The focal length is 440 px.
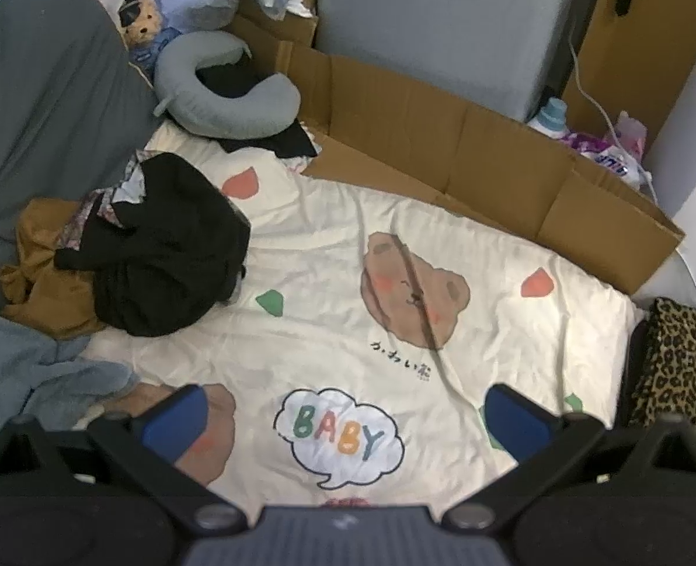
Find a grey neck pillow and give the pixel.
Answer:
(227, 90)

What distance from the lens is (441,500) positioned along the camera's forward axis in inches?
20.75

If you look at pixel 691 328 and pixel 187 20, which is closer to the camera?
pixel 691 328

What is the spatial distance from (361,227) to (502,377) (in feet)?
1.19

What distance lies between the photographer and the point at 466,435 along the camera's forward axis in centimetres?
58.2

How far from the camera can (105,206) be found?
61.4 centimetres

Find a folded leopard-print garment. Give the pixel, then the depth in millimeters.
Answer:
[679, 360], 569 millimeters

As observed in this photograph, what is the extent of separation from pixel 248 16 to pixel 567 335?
892 millimetres

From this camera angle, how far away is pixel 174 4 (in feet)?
2.34

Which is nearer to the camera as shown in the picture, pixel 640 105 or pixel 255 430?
pixel 255 430

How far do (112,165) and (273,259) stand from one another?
373 millimetres

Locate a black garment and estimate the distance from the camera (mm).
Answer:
(173, 255), 601 mm

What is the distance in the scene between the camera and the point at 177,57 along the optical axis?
74.4 cm

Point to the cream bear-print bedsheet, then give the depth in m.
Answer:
(406, 206), 0.826 m

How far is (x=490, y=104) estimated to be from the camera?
745 millimetres

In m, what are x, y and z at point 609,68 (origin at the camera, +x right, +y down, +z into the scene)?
(0.582, -0.478, 0.745)

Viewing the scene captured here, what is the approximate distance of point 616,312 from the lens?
69.7 centimetres

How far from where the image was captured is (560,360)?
65.5 cm

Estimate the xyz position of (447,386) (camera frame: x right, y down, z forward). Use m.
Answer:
(0.150, 0.157, 0.629)

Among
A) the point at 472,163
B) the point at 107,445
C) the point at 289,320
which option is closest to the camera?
the point at 107,445

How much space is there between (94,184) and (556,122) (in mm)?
886
